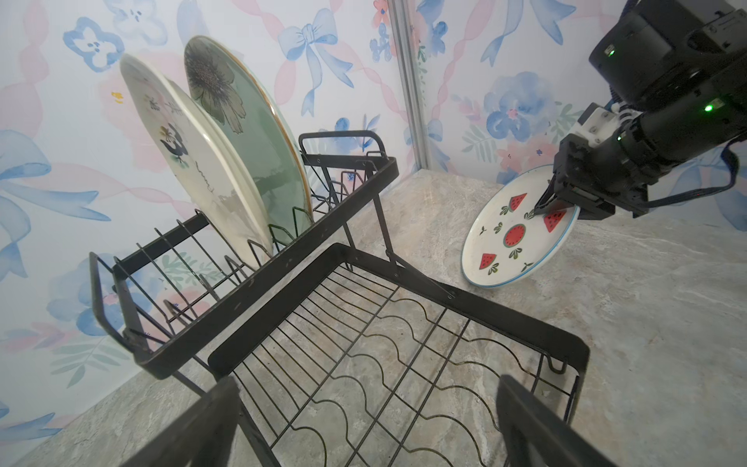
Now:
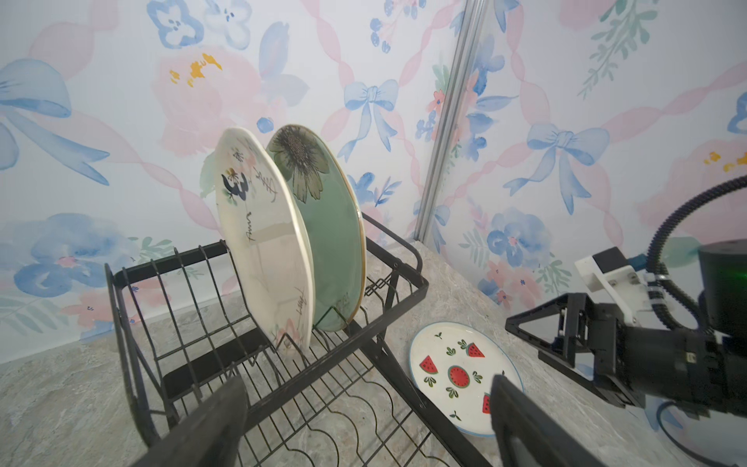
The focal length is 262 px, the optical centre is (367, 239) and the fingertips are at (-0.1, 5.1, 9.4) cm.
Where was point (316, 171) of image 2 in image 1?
[229, 87]
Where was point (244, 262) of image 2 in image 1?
[217, 218]
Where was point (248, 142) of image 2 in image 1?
[140, 71]
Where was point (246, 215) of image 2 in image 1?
[197, 168]
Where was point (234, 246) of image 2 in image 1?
[206, 210]
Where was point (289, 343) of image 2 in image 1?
[255, 247]
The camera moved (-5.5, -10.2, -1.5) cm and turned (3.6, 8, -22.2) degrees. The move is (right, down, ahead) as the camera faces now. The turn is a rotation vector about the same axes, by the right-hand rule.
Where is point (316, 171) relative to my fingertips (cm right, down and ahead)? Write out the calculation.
Same point in image 1: (229, 87)
Lens distortion: small
Corrected for the turn = (229, 87) rotated by (-3.6, -8, 22.2) degrees = (256, 50)
Disparity in y = 50 − 171 = -121 px
Pixels from centre = 50 − 239 = -189 px
Depth = (focal length × move down − pixels from centre × move ahead) / disparity = (262 × (-10.2) − (-189) × (-1.5)) / (-121) = (-2672.4 − 283.5) / (-121) = -2955.9 / (-121) = 24.4 cm
Right of the camera ≈ -4.8 cm
Down from the camera ≈ -5.9 cm
From the fingertips = (right, down, depth) − fingertips = (-4.8, -5.9, 24.4) − (-0.1, 5.1, 9.4) = (-4.7, -11.0, 15.0) cm
Between the fingers? no
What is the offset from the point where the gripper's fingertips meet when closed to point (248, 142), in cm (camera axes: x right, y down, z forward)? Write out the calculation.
Same point in image 1: (140, 71)
Lens distortion: small
Corrected for the turn = (140, 71) rotated by (-3.6, -8, 22.2) degrees = (171, -9)
Disparity in y = -9 − 142 = -151 px
Pixels from centre = -9 − 239 = -248 px
Depth = (focal length × move down − pixels from centre × move ahead) / disparity = (262 × (-10.2) − (-248) × (-1.5)) / (-151) = (-2672.4 − 372) / (-151) = -3044.4 / (-151) = 20.2 cm
Right of the camera ≈ -9.2 cm
Down from the camera ≈ -7.0 cm
From the fingertips = (right, down, depth) − fingertips = (-9.2, -7.0, 20.2) − (-0.1, 5.1, 9.4) = (-9.1, -12.1, 10.8) cm
Between the fingers? no
